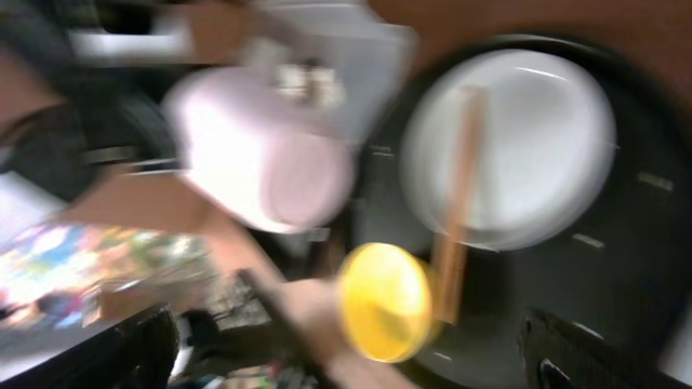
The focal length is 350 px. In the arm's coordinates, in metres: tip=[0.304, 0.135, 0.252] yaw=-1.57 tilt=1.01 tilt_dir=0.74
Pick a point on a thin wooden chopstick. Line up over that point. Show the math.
Thin wooden chopstick: at (450, 250)
Spot straight below the gripper: (595, 298)
Error right in the picture ≈ -0.106 m
Error up in the picture ≈ 0.043 m
Picture right, in the arm's axes = (cos(yaw), sin(yaw)) = (cos(-1.57), sin(-1.57)) = (0.001, -1.000)
Picture up, in the arm's axes = (-sin(yaw), cos(yaw)) = (1.000, 0.001)
Move = error right × picture right + error up × picture up = -0.106 × (0.001, -1.000) + 0.043 × (1.000, 0.001) = (0.043, 0.106) m
Target = tip + move = (0.304, 0.135) + (0.043, 0.106) = (0.347, 0.241) m
Length of the move = √(0.043² + 0.106²) = 0.114 m
Lined up before the move (within 0.02 m)? 0.114 ≥ 0.02, so no
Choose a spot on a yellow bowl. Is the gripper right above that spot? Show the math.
Yellow bowl: at (385, 296)
Spot straight below the gripper: (595, 298)
Error right in the picture ≈ -0.214 m
Error up in the picture ≈ -0.004 m
Picture right, in the arm's axes = (cos(yaw), sin(yaw)) = (cos(-1.57), sin(-1.57)) = (0.001, -1.000)
Picture up, in the arm's axes = (-sin(yaw), cos(yaw)) = (1.000, 0.001)
Move = error right × picture right + error up × picture up = -0.214 × (0.001, -1.000) + (-0.004) × (1.000, 0.001) = (-0.004, 0.214) m
Target = tip + move = (0.304, 0.135) + (-0.004, 0.214) = (0.300, 0.349) m
Length of the move = √((-0.004)² + 0.214²) = 0.214 m
Lined up (within 0.02 m)? 0.214 ≥ 0.02, so no
